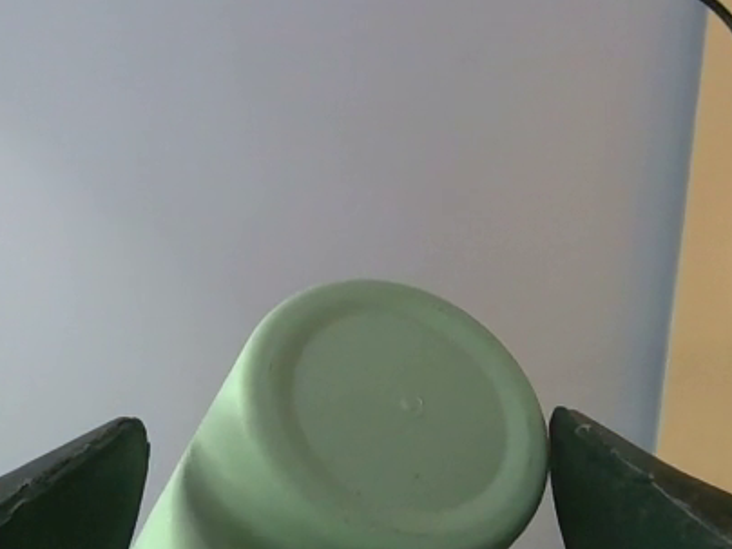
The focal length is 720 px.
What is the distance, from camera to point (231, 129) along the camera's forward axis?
0.731 metres

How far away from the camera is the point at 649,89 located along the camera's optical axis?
31.42 inches

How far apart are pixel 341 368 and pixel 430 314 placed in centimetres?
2.4

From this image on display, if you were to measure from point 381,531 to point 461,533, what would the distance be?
1.4cm

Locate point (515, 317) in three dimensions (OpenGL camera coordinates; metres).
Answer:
(0.158, -0.046, -0.756)

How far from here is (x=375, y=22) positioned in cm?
76.2

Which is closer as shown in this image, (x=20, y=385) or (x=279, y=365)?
(x=279, y=365)

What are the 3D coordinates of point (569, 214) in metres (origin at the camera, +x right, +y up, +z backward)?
(0.218, 0.063, -0.773)

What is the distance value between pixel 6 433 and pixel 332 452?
65.9cm

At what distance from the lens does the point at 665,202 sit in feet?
2.590

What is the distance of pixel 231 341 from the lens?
712mm

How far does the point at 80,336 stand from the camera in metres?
0.691

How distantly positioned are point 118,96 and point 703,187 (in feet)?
1.915

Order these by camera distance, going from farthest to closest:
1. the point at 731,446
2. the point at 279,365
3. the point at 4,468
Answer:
the point at 4,468 → the point at 731,446 → the point at 279,365

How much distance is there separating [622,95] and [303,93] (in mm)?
346

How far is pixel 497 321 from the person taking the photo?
75.3 centimetres

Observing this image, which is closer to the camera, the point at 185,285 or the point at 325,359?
the point at 325,359

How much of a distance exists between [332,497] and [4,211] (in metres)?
0.678

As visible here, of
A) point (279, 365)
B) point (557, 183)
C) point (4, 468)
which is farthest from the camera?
point (557, 183)

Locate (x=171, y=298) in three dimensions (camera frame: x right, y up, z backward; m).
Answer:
(-0.192, -0.024, -0.707)

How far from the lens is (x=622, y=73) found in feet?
2.609

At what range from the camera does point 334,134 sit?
745 millimetres

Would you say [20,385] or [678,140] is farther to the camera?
[678,140]
